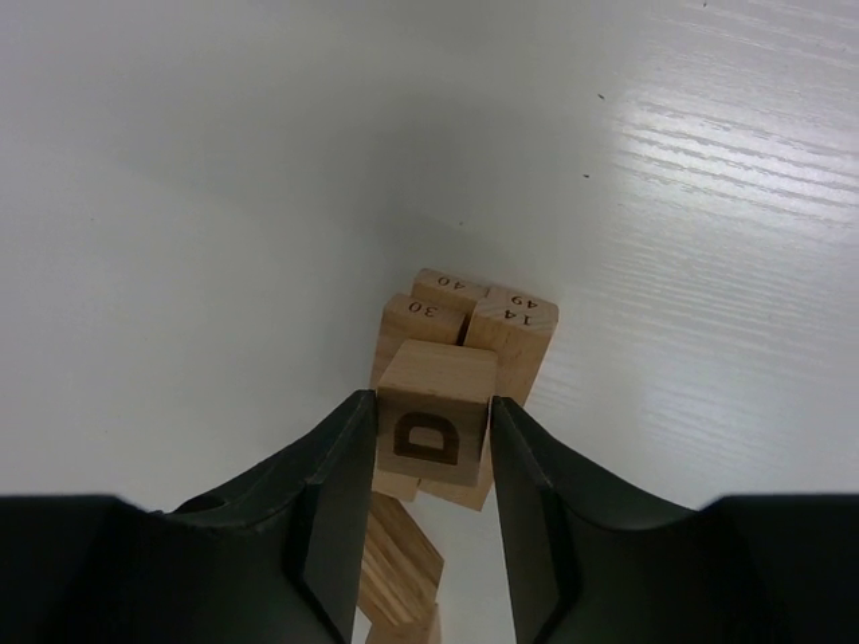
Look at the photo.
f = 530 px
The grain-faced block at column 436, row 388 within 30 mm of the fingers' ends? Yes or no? yes
